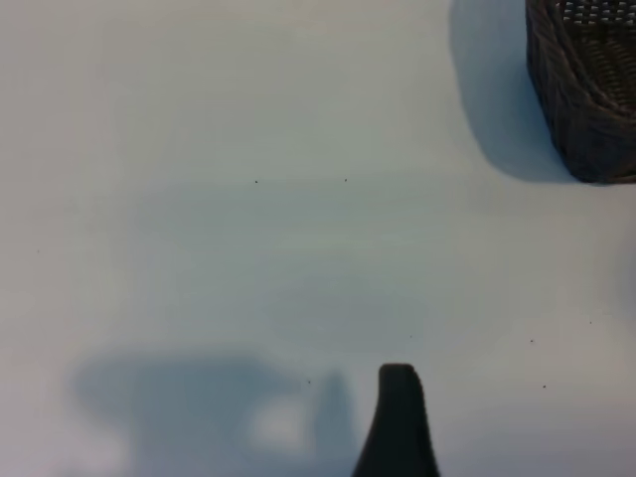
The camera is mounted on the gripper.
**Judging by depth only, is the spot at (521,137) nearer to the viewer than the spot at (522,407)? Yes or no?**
no

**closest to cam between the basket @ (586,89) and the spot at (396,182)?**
the basket @ (586,89)

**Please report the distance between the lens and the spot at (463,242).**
approx. 291 mm

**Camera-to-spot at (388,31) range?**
approx. 380 mm

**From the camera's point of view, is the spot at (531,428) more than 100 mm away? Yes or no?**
yes

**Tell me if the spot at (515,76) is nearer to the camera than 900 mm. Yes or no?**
yes

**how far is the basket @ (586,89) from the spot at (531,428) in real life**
approx. 174 mm

